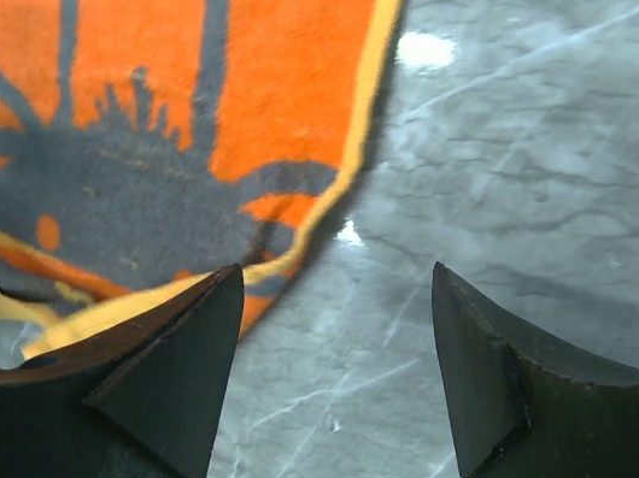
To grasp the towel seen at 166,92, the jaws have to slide left.
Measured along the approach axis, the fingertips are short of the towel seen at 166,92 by 9.8 centimeters.
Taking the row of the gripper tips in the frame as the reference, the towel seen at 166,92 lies above it.
